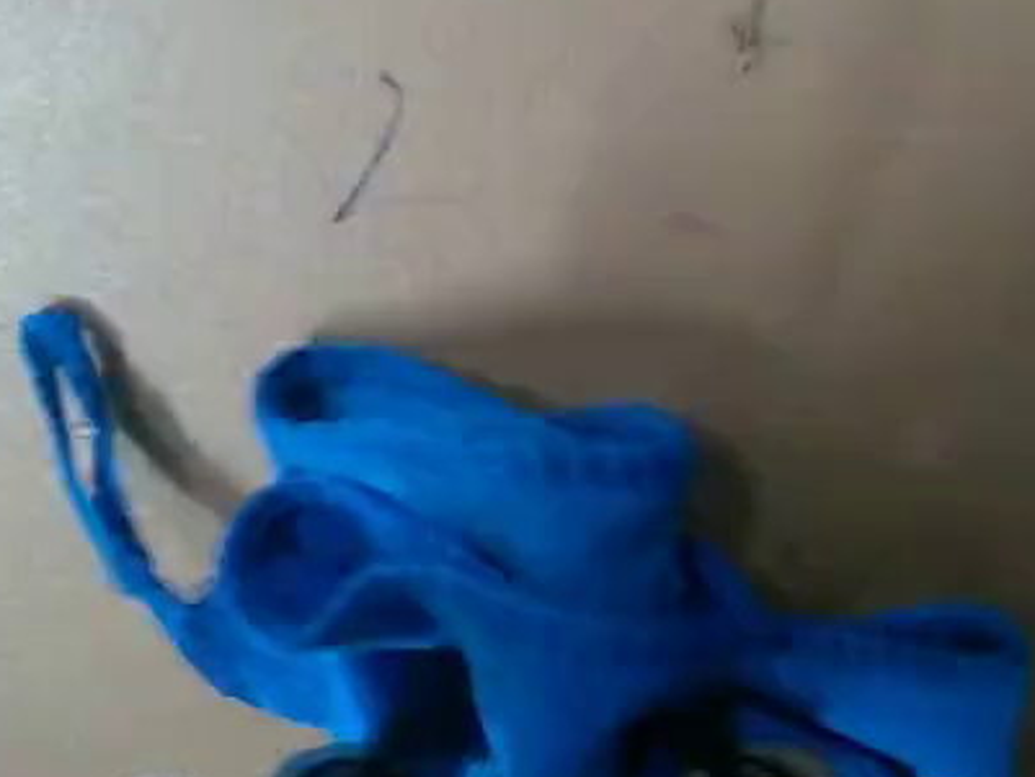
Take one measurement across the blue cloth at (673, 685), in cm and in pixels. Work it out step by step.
True size ≈ 12.8 cm
Edge pixels: (159, 621), (1014, 728)
Size in the image = sqrt((1014 - 159)^2 + (728 - 621)^2) = 862 px
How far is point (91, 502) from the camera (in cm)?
14.5
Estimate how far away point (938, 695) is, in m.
0.142
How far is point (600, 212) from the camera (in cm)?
12.5
